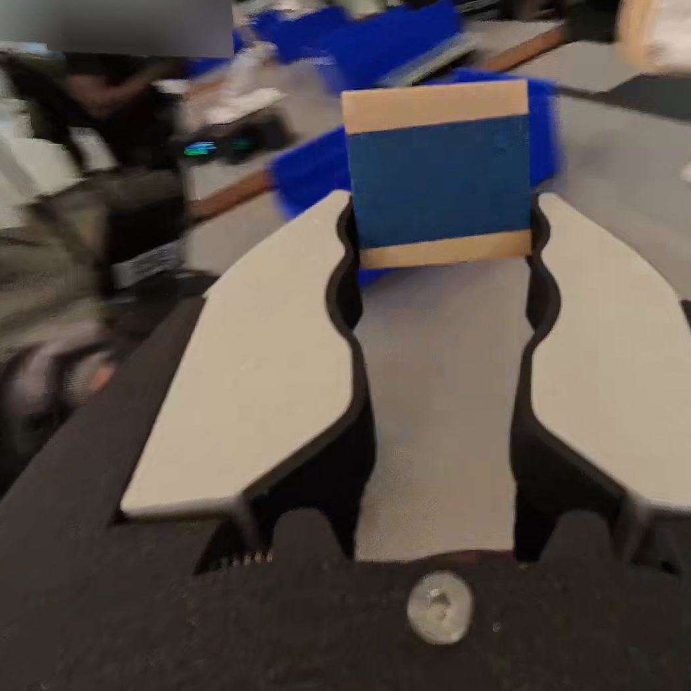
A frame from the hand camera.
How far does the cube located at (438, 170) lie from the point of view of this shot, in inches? 4.4 inches from the camera.
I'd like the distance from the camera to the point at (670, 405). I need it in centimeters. Around 6.9 centimeters.
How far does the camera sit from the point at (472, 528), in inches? About 12.5 inches.
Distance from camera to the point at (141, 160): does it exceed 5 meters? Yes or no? no
